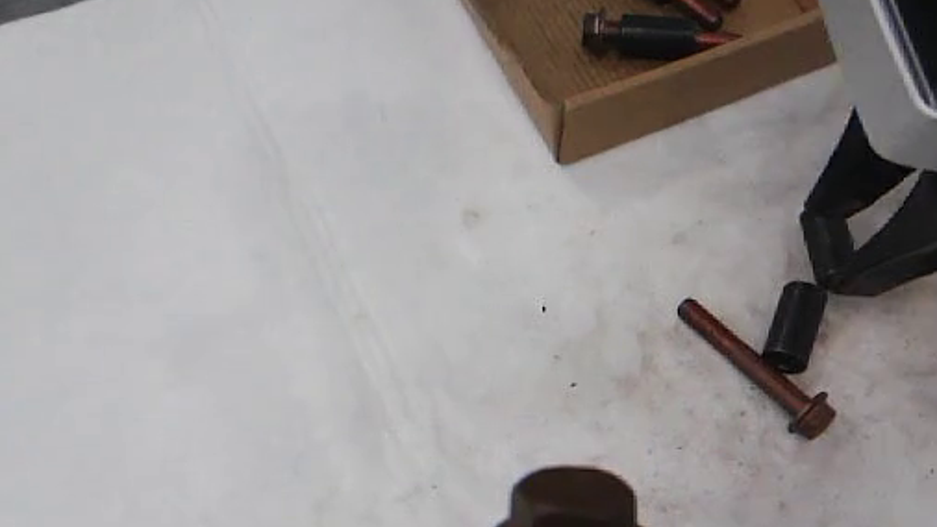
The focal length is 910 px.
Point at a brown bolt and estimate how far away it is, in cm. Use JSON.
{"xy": [810, 415], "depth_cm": 34.0}
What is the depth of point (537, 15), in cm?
44.2
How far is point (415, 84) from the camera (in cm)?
42.5
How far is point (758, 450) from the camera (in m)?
0.35
